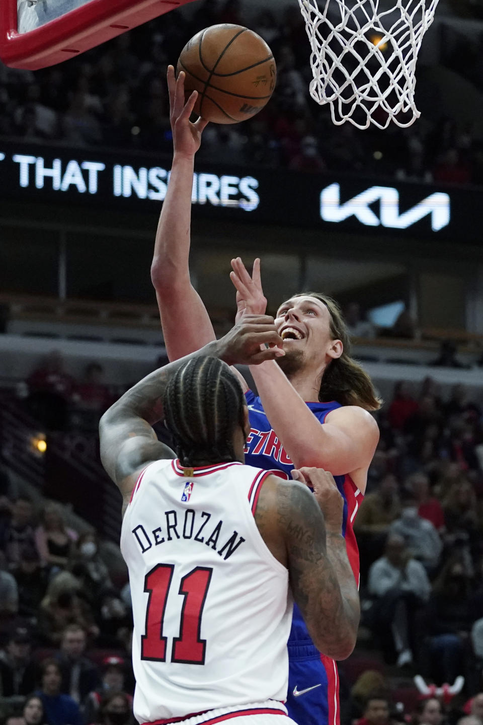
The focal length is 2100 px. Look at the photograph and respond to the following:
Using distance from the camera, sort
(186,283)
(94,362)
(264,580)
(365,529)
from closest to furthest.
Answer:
(264,580)
(186,283)
(365,529)
(94,362)

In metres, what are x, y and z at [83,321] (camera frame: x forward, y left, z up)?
(28.88, 2.17, 0.56)

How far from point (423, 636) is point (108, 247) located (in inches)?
503

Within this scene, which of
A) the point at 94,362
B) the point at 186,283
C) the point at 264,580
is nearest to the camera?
the point at 264,580

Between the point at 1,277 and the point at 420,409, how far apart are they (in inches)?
269

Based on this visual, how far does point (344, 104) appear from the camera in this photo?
100 feet

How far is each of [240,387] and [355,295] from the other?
28894 mm

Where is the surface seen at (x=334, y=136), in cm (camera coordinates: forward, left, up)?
(2923, -129, 314)

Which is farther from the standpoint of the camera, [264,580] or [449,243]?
[449,243]

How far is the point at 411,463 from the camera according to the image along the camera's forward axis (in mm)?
25695

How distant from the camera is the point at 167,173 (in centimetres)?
2428

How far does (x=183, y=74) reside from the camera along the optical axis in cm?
768

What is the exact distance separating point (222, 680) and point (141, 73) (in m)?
24.9

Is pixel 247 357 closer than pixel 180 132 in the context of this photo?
Yes

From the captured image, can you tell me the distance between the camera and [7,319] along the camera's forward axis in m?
28.3

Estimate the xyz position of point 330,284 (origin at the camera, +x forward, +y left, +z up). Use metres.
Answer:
(33.73, -1.42, 1.25)

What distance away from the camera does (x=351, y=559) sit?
21.9 feet

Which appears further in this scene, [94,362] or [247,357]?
[94,362]

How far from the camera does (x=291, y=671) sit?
6.41 meters

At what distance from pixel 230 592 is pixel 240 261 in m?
2.04

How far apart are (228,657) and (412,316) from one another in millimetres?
28005

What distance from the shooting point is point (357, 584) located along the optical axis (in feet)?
18.0

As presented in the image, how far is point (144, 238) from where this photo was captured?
3143cm
